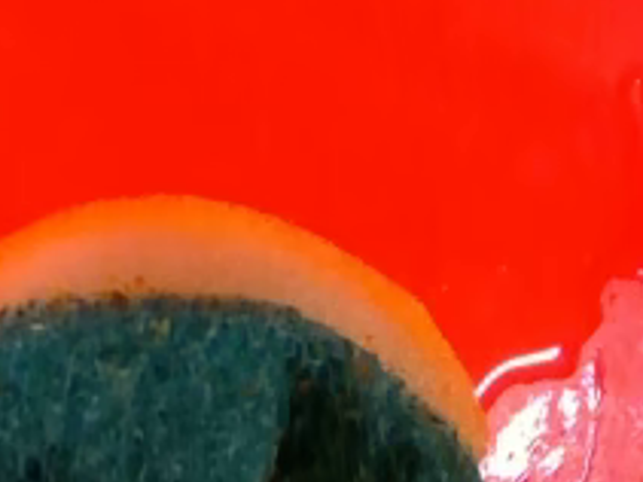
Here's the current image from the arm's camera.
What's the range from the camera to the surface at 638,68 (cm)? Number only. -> 22.8
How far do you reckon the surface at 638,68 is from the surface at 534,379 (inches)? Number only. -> 2.8
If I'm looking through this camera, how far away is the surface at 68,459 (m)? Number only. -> 0.072
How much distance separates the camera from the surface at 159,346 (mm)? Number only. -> 73
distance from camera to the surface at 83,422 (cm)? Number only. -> 7.2
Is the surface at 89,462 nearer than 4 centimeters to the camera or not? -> No
